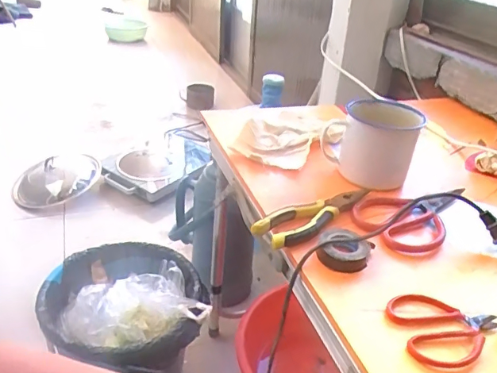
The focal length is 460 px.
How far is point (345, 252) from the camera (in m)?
0.488
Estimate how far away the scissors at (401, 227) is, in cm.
58.4
